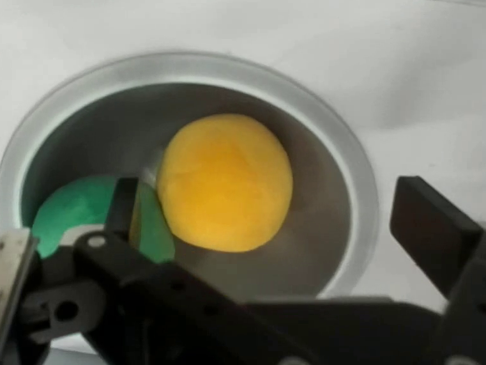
Which way could the yellow plushie slide in the image and risk hitting the round green toy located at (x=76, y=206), left or right?
Left
If the round green toy were turned to face toward the yellow plushie, which way would it face in the image, right or left?
Right
